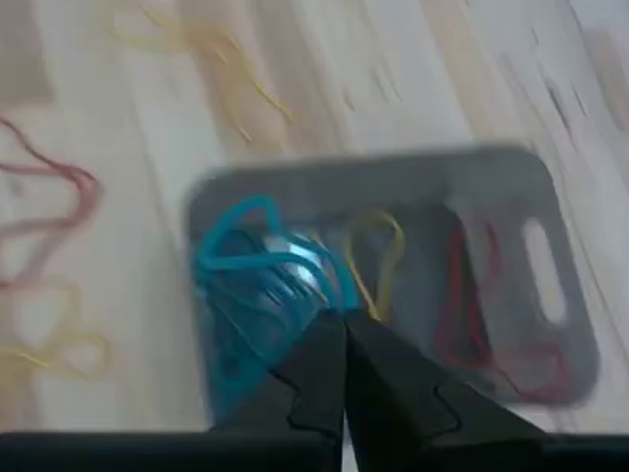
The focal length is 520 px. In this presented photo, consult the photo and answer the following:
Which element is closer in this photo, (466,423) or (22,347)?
(466,423)

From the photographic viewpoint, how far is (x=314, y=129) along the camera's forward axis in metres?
0.345

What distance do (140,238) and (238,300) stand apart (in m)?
0.069

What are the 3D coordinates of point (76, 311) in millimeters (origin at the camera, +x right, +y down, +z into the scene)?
(-135, 43, 286)

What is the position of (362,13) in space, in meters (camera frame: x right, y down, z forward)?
(0.034, -0.161, 0.373)

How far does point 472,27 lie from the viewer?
394mm

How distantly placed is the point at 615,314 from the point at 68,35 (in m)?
0.415

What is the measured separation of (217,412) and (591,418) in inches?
9.84

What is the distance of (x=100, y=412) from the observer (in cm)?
27.8

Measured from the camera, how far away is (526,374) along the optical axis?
11.60 inches

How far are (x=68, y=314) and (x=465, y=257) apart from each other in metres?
0.249

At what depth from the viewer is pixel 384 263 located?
13.13 inches

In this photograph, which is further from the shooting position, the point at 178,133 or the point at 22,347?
the point at 178,133

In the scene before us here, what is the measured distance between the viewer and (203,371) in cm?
29.5

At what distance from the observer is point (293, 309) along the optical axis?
308 millimetres

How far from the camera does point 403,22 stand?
1.246 feet
